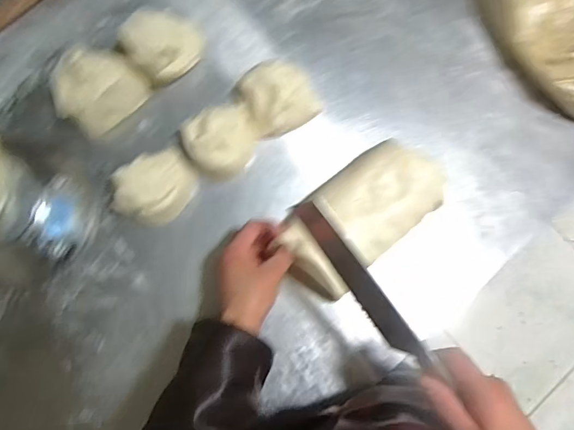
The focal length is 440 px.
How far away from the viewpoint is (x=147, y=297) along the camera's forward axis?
0.542 metres

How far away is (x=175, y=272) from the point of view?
0.546 meters

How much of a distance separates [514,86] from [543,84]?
3.5cm

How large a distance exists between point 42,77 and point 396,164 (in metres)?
0.459

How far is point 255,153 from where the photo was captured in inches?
21.77

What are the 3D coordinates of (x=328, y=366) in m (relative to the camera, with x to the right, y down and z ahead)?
(0.052, 0.187, 0.542)

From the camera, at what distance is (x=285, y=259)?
49.0 centimetres

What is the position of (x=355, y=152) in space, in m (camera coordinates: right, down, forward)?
(0.095, -0.088, 0.614)

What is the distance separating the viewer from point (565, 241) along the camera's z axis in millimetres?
1314

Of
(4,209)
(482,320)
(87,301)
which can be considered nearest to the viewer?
(4,209)

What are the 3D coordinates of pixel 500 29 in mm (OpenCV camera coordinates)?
(287, -250, 590)

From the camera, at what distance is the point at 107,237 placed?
544 millimetres

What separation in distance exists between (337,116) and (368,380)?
35.5 centimetres

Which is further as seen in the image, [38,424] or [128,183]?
[38,424]

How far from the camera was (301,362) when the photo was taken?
21.32 inches

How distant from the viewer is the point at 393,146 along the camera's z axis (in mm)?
533

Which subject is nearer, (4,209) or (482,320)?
(4,209)

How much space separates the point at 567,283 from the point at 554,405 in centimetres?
36.4

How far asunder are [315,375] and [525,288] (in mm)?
1014

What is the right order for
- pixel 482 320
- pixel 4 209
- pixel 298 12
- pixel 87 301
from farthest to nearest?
pixel 482 320 → pixel 298 12 → pixel 87 301 → pixel 4 209

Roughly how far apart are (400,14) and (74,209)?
1.635 feet

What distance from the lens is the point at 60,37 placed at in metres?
0.581

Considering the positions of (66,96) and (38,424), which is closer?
(66,96)
